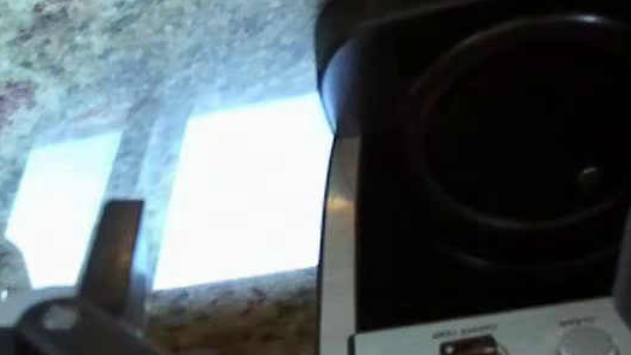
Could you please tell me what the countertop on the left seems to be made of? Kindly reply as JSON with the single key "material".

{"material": "stone"}

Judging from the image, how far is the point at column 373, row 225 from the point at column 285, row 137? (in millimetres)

162 mm.

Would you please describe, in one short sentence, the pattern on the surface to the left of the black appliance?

It has a mottled, speckled pattern.

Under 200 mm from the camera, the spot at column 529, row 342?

No.

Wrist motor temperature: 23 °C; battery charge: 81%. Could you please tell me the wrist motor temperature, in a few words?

It is 23 °C.

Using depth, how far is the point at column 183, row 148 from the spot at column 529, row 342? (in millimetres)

291 mm.

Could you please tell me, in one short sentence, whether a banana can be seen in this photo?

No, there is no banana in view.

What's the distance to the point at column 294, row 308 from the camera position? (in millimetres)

612 mm.

